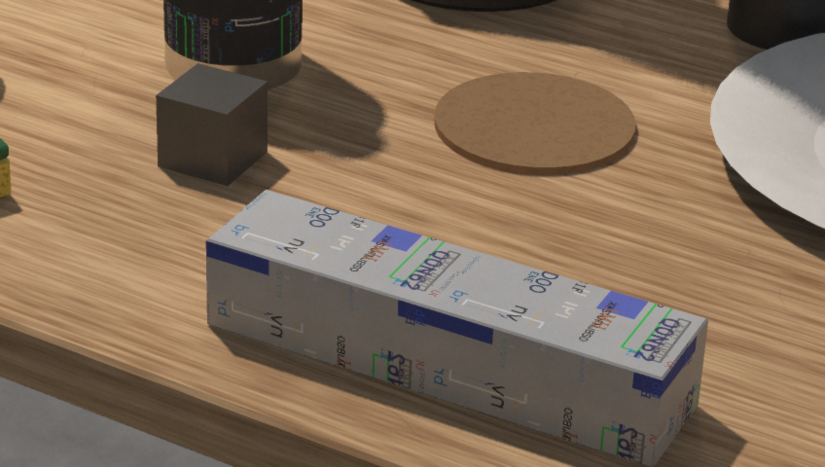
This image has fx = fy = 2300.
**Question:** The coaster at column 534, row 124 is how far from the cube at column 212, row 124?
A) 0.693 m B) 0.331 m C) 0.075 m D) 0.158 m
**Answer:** D)

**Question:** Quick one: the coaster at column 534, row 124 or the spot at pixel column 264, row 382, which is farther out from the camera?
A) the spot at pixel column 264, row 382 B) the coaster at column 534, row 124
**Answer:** B)

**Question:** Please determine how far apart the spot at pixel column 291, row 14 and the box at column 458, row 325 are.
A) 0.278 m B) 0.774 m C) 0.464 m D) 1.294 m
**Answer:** A)

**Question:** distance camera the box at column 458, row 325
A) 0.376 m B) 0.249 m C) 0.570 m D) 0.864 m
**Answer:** D)

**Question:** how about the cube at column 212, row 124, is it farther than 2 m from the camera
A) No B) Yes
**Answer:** A)

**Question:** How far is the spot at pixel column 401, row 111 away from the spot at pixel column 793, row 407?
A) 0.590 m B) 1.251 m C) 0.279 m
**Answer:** C)

